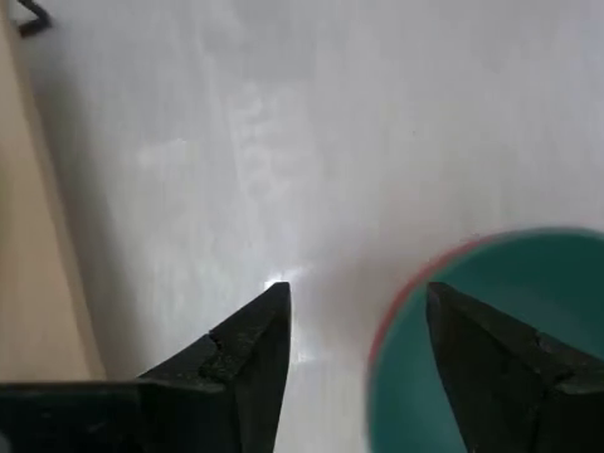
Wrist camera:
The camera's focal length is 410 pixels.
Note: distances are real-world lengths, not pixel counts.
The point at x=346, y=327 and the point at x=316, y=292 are 3.0 cm apart.
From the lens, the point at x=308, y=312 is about 26.5 cm away.
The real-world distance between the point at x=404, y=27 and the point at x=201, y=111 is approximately 15.1 cm.
